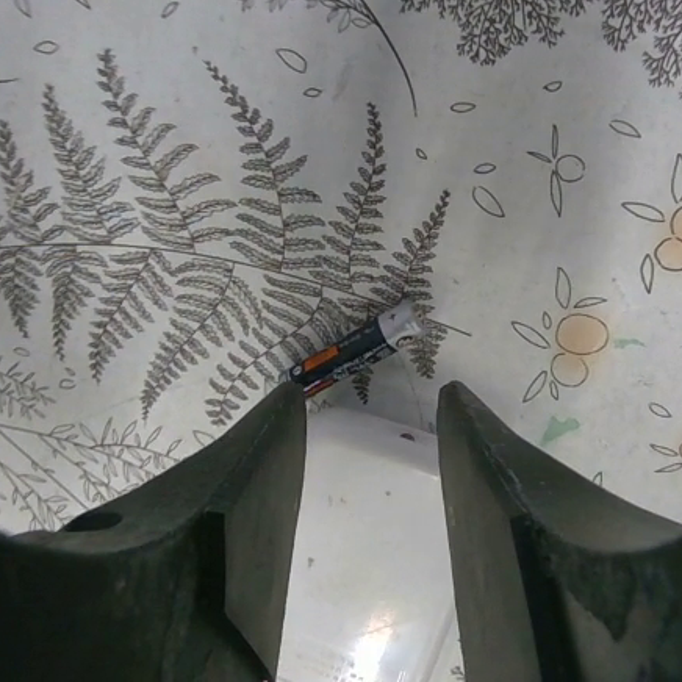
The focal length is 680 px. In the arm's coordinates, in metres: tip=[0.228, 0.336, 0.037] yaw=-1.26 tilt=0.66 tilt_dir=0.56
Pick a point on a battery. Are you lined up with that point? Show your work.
Battery: pixel (393, 329)
Spot straight below the gripper: (390, 361)
Offset right in the image: about 0.001 m
Offset up in the image: about 0.008 m
Image right, in the arm's axes = (cos(yaw), sin(yaw)) = (cos(-1.26), sin(-1.26)) = (0.306, -0.952)
Image up, in the arm's axes = (-sin(yaw), cos(yaw)) = (0.952, 0.306)
Move = offset right * image right + offset up * image up = 0.001 * (0.306, -0.952) + 0.008 * (0.952, 0.306) = (0.008, 0.001) m
Goal = tip + move = (0.228, 0.336) + (0.008, 0.001) = (0.236, 0.337) m
Distance to move = sqrt(0.008^2 + 0.001^2) = 0.008 m
Lined up (within 0.02 m)? 0.008 < 0.02, so yes
